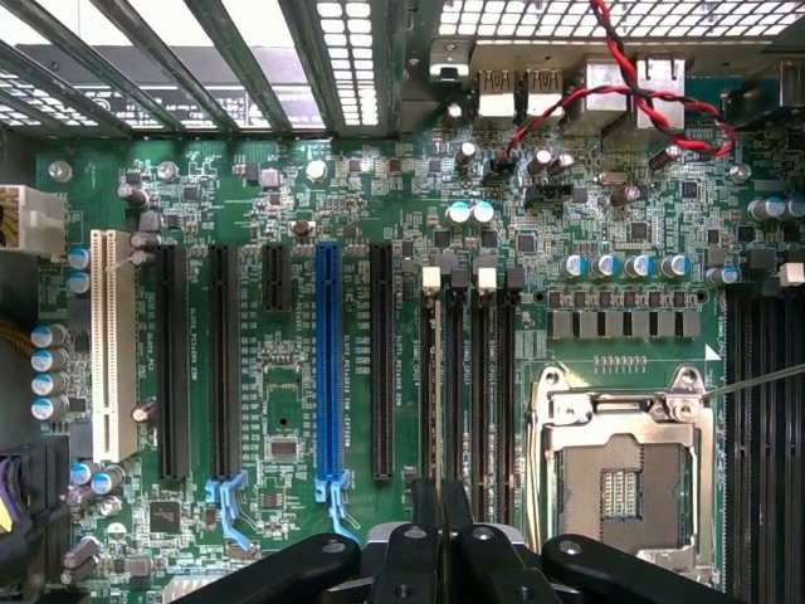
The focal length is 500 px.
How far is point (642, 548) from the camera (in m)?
0.199
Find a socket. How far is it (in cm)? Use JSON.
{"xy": [623, 473], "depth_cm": 19.9}
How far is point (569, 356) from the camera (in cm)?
20.0
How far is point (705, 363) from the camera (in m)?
0.201
